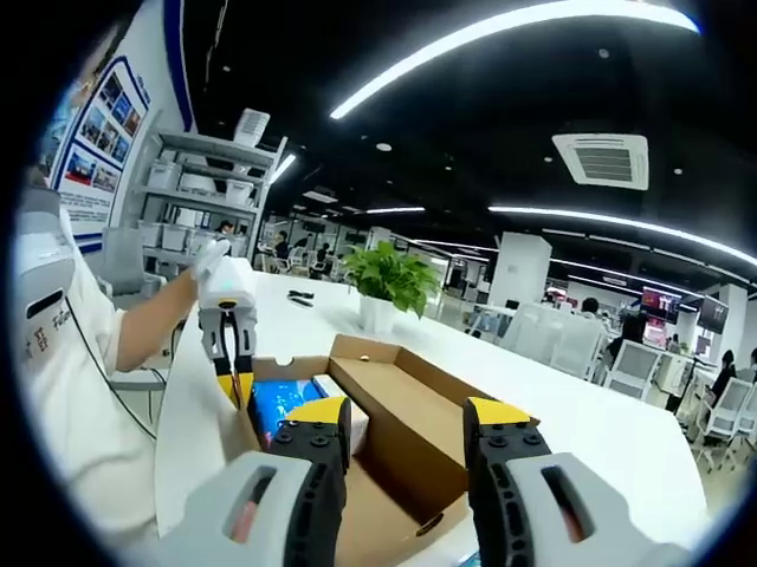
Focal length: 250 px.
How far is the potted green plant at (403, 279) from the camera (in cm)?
89.1
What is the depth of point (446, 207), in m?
4.878
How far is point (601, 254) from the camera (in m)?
4.204
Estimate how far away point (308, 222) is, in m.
5.183
